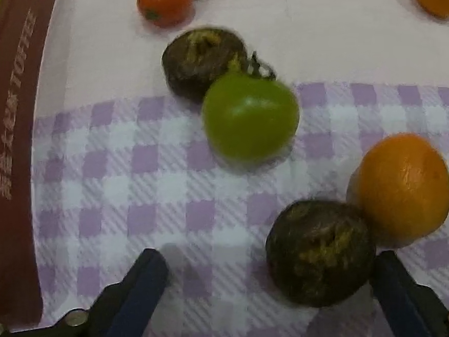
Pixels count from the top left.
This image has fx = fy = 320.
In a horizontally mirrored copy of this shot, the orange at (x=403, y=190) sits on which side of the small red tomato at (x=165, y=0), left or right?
left
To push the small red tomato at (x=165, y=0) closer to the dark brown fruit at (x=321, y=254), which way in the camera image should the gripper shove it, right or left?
right
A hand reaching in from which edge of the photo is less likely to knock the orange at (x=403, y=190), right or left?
left
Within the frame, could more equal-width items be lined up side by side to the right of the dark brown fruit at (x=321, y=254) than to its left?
no
